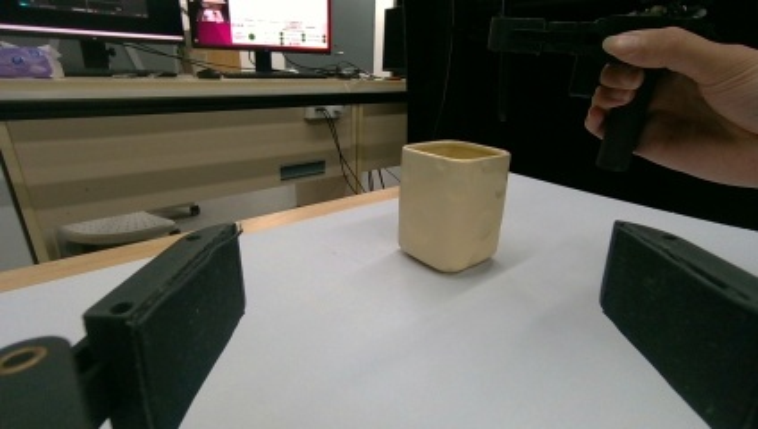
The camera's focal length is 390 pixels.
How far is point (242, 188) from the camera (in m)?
1.51
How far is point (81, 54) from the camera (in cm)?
145.3
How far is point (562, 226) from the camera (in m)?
0.48
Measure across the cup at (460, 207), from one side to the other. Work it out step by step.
True span ≈ 9.8 cm
Edge pixels: (399, 200), (502, 213)
Span in pixels = sqrt((502 - 399)^2 + (213 - 200)^2) = 104 px
